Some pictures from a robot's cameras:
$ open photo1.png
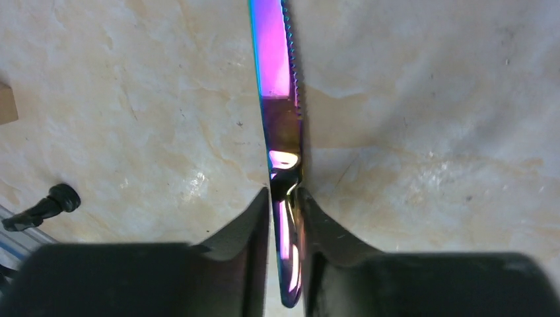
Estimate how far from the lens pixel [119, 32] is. 14.1cm.
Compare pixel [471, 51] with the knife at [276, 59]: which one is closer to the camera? Pixel [471, 51].
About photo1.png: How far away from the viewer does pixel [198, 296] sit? 4.9cm.
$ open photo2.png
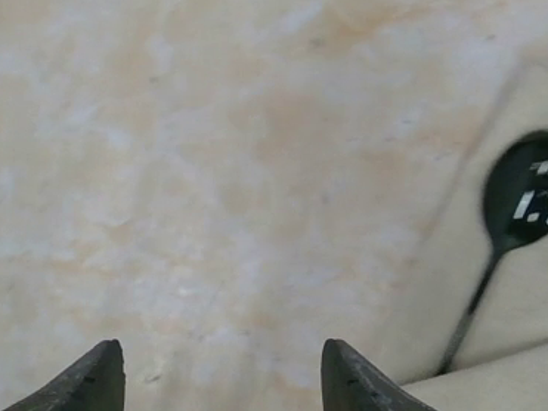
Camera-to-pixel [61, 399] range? 9.9cm.
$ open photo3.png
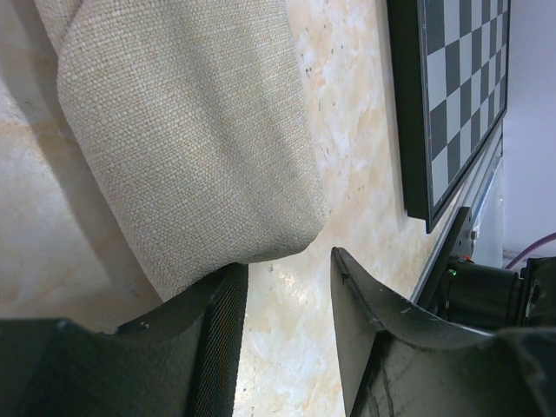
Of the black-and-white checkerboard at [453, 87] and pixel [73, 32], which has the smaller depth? Pixel [73, 32].
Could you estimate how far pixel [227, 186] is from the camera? 11.3cm.
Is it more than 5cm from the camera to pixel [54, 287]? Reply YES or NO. YES.
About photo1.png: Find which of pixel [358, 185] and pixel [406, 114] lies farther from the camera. Pixel [358, 185].
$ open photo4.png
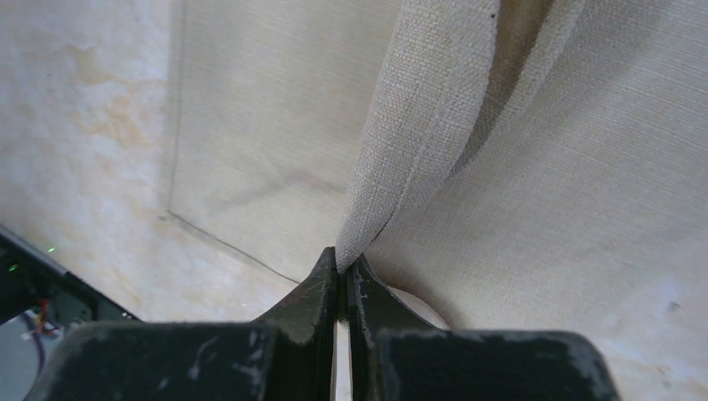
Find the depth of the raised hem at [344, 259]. 12.2cm.
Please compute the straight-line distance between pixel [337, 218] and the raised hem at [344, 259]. 11.8cm.
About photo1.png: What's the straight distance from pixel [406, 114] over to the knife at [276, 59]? 5.8cm.
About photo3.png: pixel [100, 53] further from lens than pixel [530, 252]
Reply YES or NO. NO.
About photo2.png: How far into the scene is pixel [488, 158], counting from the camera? 31.1cm.
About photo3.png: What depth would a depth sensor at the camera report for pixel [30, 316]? 9.7cm.
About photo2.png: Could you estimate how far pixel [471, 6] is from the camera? 32.8cm.
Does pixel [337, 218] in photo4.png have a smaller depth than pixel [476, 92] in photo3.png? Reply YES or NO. YES.
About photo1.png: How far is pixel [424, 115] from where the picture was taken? 11.4cm.
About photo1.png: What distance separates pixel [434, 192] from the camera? 12.7cm.
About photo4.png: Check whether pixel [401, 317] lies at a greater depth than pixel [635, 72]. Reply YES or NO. NO.
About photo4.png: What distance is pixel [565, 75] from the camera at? 16.3cm.
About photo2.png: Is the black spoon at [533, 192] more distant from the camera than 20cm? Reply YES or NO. YES.
